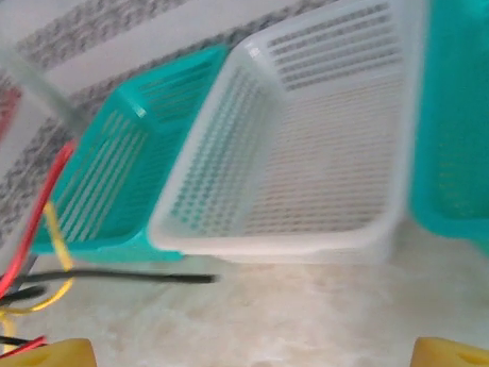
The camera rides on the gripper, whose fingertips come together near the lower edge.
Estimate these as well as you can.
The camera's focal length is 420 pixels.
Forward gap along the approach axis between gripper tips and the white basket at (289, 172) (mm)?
421 millimetres

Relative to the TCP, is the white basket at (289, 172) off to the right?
yep

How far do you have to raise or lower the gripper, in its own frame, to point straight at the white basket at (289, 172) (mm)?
125 millimetres down

